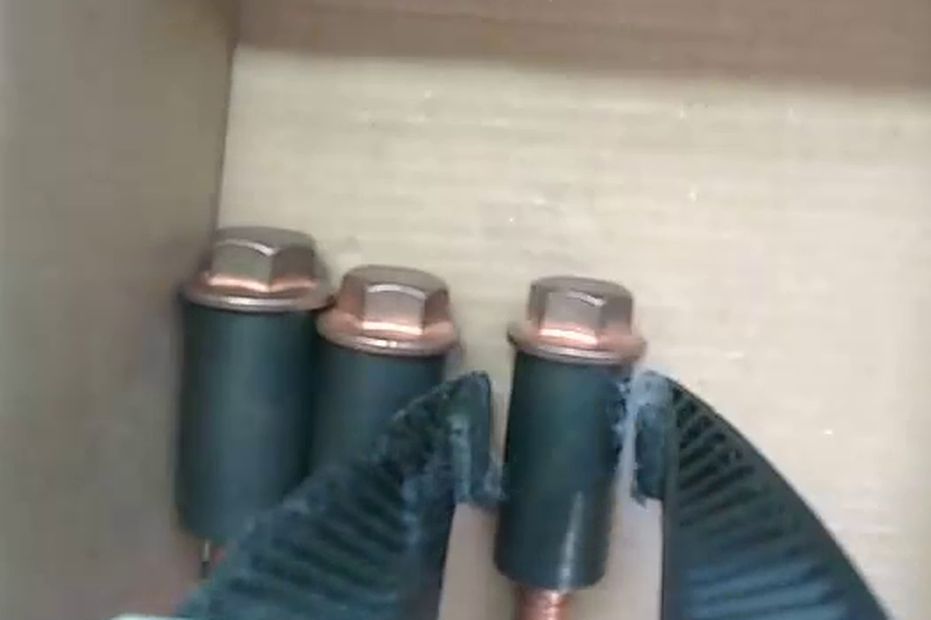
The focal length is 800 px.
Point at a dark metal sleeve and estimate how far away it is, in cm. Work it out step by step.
Pixel: (567, 408)
Opposite edges: (548, 588), (571, 366)
Size in pixels = √((571 − 548)² + (588 − 366)²) = 223 px
Physical size ≈ 3.4 cm
Distance from the camera = focal length × physical size / size in pixels = 800 × 3.4 / 223 = 12.2 cm
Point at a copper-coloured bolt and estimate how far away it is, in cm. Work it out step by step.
Pixel: (390, 310)
Opposite edges: (334, 305), (451, 314)
Size in pixels = √((451 − 334)² + (314 − 305)²) = 117 px
Physical size ≈ 1.7 cm
Distance from the camera = focal length × physical size / size in pixels = 800 × 1.7 / 117 = 11.6 cm
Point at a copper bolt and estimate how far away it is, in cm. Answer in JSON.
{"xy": [540, 612], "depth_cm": 12.5}
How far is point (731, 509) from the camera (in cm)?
9.5
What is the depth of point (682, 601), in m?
0.084
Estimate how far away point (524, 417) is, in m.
0.117
